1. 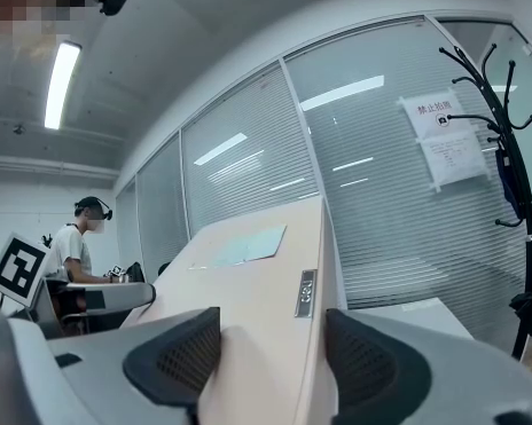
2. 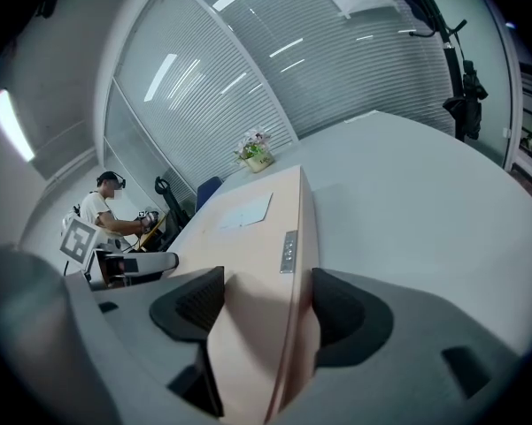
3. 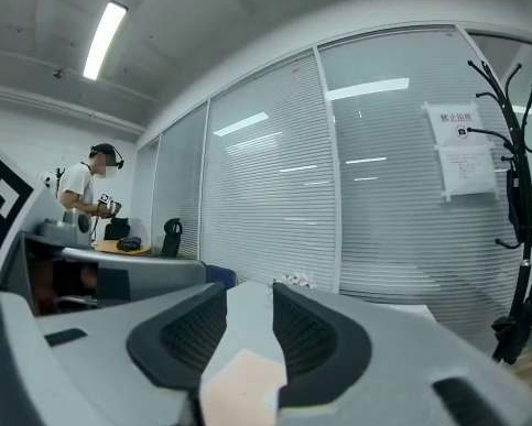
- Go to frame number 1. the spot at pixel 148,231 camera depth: 1787 millimetres
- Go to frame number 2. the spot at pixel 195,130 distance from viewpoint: 787 millimetres
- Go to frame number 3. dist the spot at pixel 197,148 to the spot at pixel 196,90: 849 millimetres
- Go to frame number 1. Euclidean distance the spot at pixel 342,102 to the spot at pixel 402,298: 1044 millimetres
